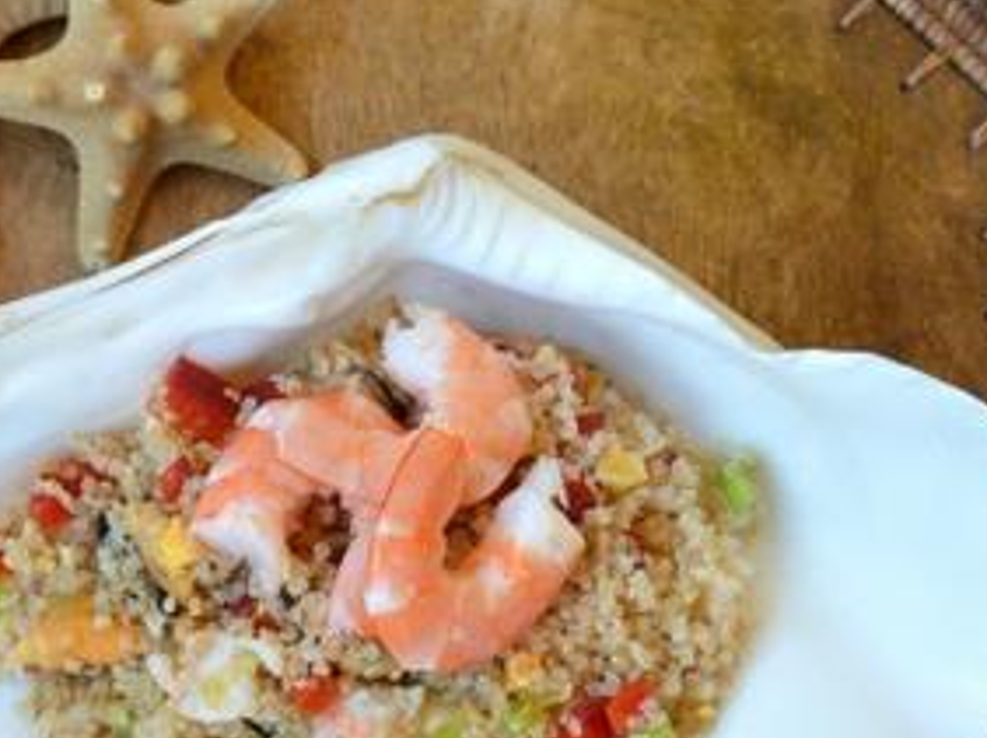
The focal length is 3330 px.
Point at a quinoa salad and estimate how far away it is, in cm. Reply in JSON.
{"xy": [379, 610], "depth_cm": 55.6}
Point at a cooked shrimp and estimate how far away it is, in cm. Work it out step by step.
Position in the image: (484, 575)
Edge pixels: (404, 666), (537, 459)
Apparent size = √((537 - 404)² + (666 - 459)²) = 246 px
Real size ≈ 4.1 cm
Depth = focal length × real size / apparent size = 3330 × 4.1 / 246 = 55.5 cm
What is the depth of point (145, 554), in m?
0.575
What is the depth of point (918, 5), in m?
0.625
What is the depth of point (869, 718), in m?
0.577
